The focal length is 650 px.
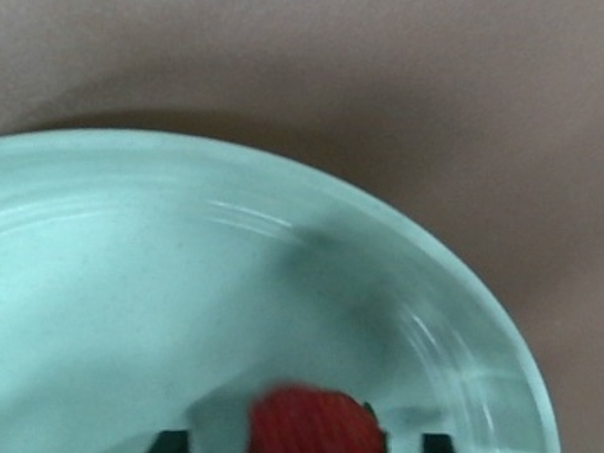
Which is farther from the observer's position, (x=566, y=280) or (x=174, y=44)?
(x=566, y=280)

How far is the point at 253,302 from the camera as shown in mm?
153

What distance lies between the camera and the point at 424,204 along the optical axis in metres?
0.157

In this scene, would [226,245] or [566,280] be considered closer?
[226,245]

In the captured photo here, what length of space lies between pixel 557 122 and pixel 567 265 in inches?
1.52

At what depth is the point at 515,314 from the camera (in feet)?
0.557

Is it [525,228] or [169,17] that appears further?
[525,228]

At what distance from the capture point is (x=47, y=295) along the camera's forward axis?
146 millimetres

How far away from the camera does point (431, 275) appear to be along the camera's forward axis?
14.0 cm

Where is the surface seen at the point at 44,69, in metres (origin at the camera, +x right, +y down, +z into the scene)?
(-0.053, -0.033, 0.138)

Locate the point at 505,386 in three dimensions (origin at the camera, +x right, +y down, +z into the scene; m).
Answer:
(0.048, 0.038, 0.152)

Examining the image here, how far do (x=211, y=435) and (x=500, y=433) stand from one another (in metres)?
0.071

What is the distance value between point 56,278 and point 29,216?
1.6 centimetres

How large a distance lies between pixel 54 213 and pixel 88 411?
0.163 feet

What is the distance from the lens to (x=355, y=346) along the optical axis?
0.518ft

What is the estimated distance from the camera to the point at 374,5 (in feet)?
0.464

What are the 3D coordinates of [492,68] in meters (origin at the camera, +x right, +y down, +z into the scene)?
(0.044, -0.037, 0.149)

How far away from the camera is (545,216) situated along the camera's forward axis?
0.162 meters

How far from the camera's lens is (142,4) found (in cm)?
13.6

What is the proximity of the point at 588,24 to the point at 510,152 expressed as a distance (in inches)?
1.36

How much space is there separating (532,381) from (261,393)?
64 millimetres
